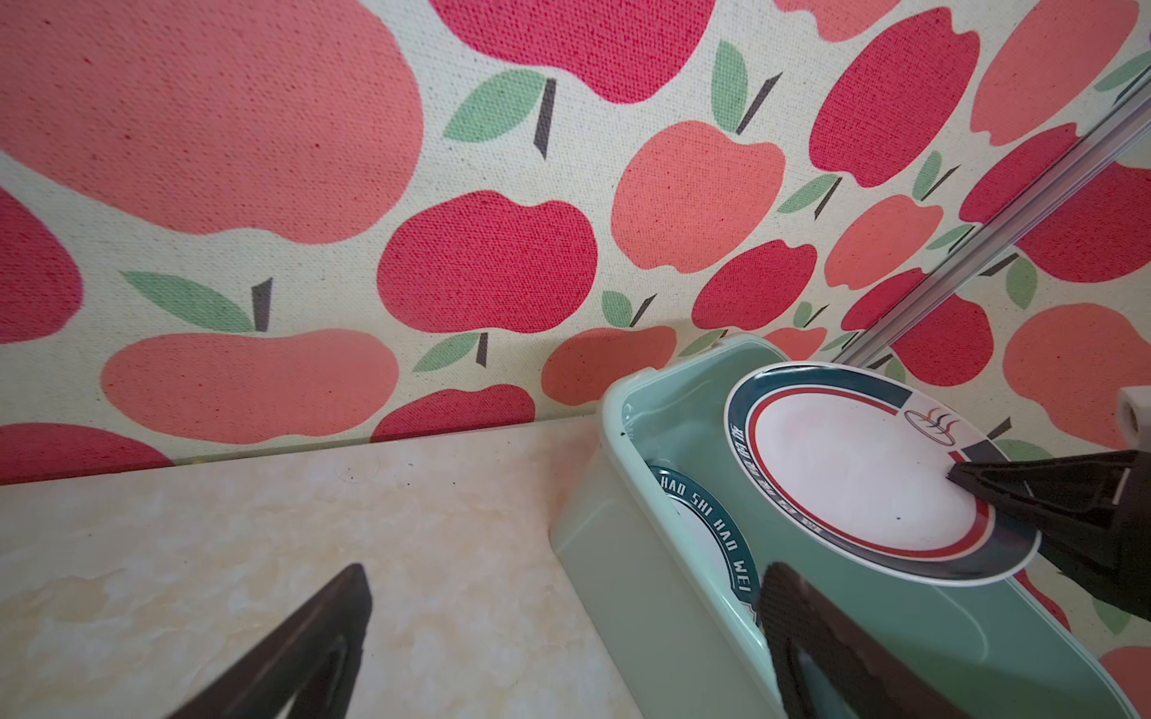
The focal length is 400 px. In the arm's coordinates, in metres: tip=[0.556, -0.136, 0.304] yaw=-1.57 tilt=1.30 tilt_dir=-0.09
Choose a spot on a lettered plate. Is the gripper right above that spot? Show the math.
Lettered plate: at (845, 445)
Where the gripper would land: below the picture
Error right in the picture ≈ 0.248 m
Error up in the picture ≈ 0.139 m
Picture right, in the arm's axes = (cos(yaw), sin(yaw)) = (cos(-1.57), sin(-1.57)) = (0.001, -1.000)
Picture up, in the arm's axes = (-sin(yaw), cos(yaw)) = (1.000, 0.001)
Move = error right × picture right + error up × picture up = 0.248 × (0.001, -1.000) + 0.139 × (1.000, 0.001) = (0.139, -0.248) m
Goal = tip + move = (0.556, -0.136) + (0.139, -0.248) = (0.695, -0.384) m
Length of the move = √(0.139² + (-0.248)²) = 0.284 m
Lined up (within 0.02 m)? 0.284 ≥ 0.02, so no
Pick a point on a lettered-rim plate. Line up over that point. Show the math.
Lettered-rim plate: at (997, 545)
Where the gripper would land: below the picture
Error right in the picture ≈ 0.277 m
Error up in the picture ≈ 0.062 m
Picture right, in the arm's axes = (cos(yaw), sin(yaw)) = (cos(-1.57), sin(-1.57)) = (0.001, -1.000)
Picture up, in the arm's axes = (-sin(yaw), cos(yaw)) = (1.000, 0.001)
Move = error right × picture right + error up × picture up = 0.277 × (0.001, -1.000) + 0.062 × (1.000, 0.001) = (0.062, -0.277) m
Goal = tip + move = (0.556, -0.136) + (0.062, -0.277) = (0.618, -0.413) m
Length of the move = √(0.062² + (-0.277)²) = 0.284 m
Lined up to begin with (within 0.02 m)? 0.284 ≥ 0.02, so no
